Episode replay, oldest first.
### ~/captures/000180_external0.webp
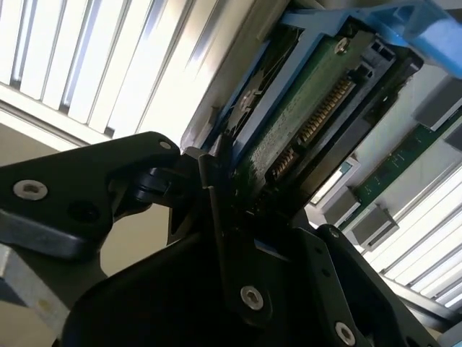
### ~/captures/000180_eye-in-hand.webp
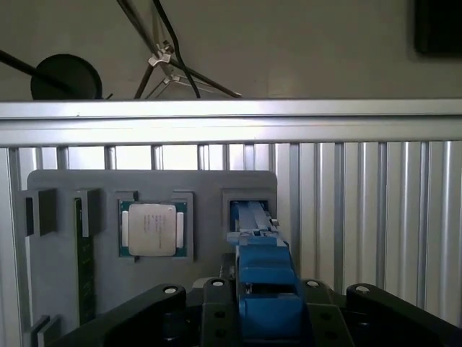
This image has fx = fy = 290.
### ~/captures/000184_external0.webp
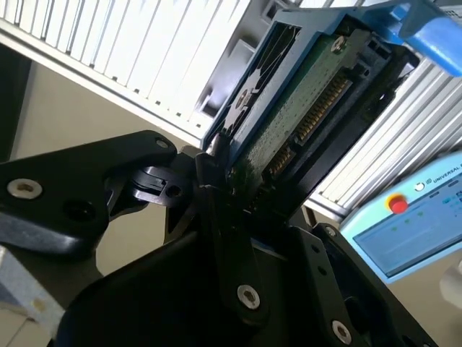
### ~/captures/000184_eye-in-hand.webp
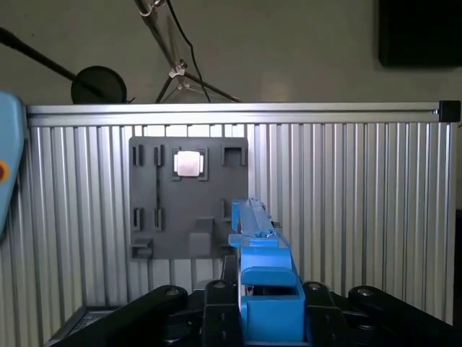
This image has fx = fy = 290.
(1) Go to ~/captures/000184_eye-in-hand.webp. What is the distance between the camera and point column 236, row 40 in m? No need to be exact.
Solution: 1.31 m
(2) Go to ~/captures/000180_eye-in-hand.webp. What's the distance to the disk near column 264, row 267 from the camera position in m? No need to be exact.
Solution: 0.11 m
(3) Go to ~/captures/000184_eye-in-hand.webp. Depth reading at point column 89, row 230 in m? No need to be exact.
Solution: 0.49 m
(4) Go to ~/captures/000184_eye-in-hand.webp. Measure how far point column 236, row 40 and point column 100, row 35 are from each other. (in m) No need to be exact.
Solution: 0.61 m
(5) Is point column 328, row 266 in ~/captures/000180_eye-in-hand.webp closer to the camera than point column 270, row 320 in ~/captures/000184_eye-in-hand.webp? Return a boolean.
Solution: false
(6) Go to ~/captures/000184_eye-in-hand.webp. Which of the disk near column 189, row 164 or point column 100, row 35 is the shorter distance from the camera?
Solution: the disk near column 189, row 164
